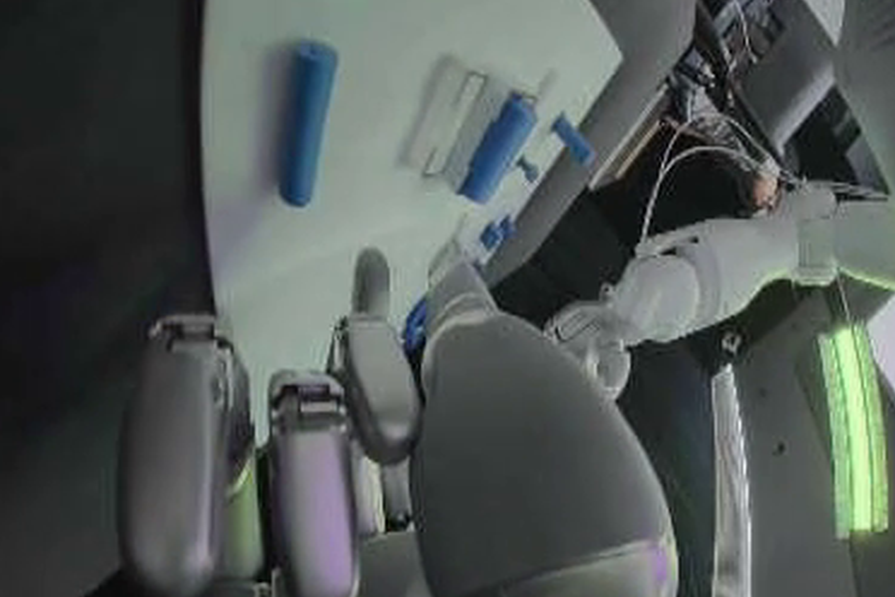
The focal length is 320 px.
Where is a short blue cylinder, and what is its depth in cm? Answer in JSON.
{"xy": [313, 63], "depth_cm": 8.1}
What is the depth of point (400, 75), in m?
0.13
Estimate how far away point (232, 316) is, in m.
0.15
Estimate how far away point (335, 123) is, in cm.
12.2
